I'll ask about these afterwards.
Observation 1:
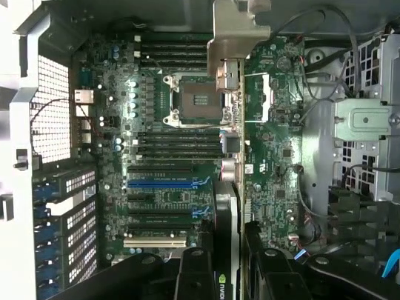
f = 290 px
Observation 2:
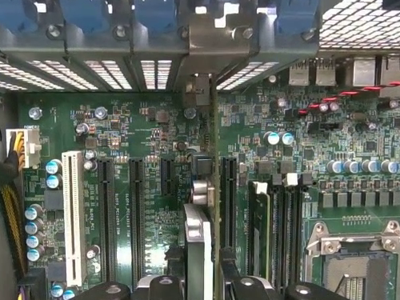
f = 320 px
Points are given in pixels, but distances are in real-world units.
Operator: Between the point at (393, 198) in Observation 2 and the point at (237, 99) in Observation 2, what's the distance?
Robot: Approx. 13.3 centimeters.
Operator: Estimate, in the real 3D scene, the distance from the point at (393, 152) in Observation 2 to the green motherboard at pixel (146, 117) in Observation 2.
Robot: Approx. 17.9 centimeters.
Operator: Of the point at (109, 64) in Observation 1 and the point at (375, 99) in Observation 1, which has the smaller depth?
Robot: The point at (375, 99) in Observation 1.
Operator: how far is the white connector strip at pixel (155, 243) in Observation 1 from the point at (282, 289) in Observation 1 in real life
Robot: Approx. 34.7 centimeters.
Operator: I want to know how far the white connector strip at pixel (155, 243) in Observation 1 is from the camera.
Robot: Approx. 40.7 centimeters.
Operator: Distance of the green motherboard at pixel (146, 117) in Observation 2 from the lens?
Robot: Approx. 20.8 centimeters.
